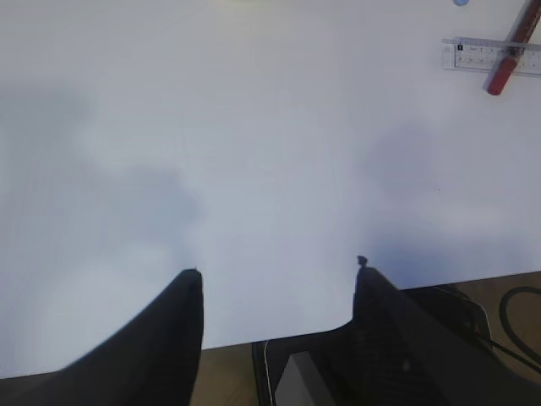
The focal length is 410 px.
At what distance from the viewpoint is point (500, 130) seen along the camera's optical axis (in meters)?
0.385

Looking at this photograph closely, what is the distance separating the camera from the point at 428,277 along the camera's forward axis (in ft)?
1.192

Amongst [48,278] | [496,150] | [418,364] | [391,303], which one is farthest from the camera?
[496,150]

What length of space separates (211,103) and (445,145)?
0.213 m

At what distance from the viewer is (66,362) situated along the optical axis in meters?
0.332

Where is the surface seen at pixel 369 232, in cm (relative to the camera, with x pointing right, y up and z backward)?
(8.6, -3.7, -36.4)

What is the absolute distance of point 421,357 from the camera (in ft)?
0.245

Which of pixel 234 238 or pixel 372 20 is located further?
pixel 372 20

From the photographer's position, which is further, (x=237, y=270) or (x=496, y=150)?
(x=496, y=150)

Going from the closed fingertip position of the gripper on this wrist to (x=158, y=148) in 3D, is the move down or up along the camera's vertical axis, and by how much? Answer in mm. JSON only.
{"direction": "up", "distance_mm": 67}

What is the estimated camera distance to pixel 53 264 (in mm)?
340

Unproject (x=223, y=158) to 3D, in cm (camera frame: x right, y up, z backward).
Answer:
(-4.2, 2.7, -36.1)

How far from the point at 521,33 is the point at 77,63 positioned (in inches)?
15.90

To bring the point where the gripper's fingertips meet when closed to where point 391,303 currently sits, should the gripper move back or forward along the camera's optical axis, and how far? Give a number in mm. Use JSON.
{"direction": "back", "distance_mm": 25}

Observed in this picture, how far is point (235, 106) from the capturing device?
36.8 cm

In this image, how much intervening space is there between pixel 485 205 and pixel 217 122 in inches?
9.85

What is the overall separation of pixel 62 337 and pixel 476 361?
0.341 m

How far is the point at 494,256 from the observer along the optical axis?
0.371 meters

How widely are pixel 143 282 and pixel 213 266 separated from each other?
0.058 m

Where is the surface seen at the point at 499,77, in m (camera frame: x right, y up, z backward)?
(0.207, 0.102, -0.381)

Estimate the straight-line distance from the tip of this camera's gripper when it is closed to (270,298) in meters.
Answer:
0.237

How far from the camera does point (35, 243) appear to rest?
34.1 cm

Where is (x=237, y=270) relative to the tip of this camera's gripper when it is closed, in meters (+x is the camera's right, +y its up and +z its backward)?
(-0.031, -0.037, -0.230)

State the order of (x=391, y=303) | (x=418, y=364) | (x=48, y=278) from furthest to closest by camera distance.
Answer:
1. (x=48, y=278)
2. (x=391, y=303)
3. (x=418, y=364)

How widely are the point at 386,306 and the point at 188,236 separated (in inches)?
10.82

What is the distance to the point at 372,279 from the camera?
0.108m
